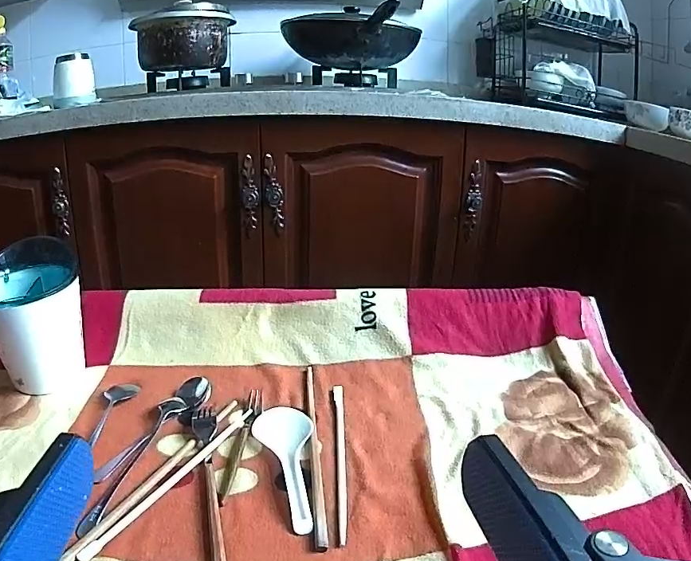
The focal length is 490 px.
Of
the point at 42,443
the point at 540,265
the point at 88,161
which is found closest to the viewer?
the point at 42,443

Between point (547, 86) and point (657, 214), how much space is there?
0.561m

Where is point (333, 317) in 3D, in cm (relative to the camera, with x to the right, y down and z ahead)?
(-1.4, 4.3, 57.6)

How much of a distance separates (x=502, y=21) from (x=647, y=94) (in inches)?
27.20

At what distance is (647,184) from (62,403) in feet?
3.576

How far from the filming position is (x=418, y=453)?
411 mm

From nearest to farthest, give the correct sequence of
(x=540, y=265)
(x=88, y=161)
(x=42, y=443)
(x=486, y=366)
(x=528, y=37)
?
(x=42, y=443) → (x=486, y=366) → (x=88, y=161) → (x=540, y=265) → (x=528, y=37)

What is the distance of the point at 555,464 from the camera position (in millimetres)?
395

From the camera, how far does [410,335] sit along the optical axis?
0.569 m

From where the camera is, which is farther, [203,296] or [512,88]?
[512,88]

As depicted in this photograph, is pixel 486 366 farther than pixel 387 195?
No

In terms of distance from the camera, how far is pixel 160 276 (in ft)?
3.238

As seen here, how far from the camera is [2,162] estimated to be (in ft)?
2.768

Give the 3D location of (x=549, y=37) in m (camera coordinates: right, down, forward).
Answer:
(0.647, -0.738, 1.287)

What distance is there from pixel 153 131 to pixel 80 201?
21.8 centimetres

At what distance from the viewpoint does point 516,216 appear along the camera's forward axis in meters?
1.016

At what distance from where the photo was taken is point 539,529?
0.080 metres

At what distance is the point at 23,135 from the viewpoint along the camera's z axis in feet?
2.674

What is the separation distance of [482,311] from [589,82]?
1.046m

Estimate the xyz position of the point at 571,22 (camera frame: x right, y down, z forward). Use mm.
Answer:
(685, -750, 1192)

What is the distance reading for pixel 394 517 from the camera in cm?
34.4

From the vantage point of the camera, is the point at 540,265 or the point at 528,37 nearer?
the point at 540,265

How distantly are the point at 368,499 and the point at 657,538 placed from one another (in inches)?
9.82
